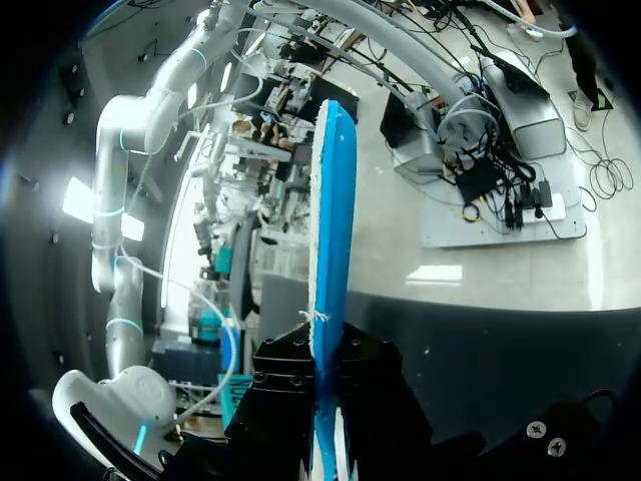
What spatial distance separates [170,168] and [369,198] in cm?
521.7

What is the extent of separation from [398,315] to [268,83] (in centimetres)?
210.5

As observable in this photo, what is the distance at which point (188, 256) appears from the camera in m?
4.50

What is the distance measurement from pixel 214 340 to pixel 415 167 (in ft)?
6.76

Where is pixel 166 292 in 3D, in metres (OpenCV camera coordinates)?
(-3.942, 1.125, 4.053)

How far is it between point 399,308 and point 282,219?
9.867 feet

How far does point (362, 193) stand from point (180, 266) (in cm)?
489.1

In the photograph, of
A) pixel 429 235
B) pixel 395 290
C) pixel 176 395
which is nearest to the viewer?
pixel 429 235

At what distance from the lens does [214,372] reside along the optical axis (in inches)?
56.61

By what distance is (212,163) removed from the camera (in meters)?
1.25

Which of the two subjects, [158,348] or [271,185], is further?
[271,185]

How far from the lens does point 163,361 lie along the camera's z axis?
121.9 centimetres

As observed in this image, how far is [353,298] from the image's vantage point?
0.30 metres

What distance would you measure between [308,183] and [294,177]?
17.2 centimetres

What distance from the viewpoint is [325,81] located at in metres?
1.65

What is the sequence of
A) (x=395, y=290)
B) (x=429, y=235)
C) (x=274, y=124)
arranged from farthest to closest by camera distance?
(x=274, y=124)
(x=395, y=290)
(x=429, y=235)

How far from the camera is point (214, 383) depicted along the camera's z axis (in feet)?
4.66

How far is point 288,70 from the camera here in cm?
326.3

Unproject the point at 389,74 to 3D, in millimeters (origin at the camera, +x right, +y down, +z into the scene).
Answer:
(344, -946, 844)

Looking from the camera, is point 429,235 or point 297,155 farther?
point 297,155

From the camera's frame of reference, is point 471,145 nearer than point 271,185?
Yes

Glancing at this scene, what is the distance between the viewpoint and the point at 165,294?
160.61 inches

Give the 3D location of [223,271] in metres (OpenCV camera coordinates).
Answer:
(-1.401, 0.336, 2.646)
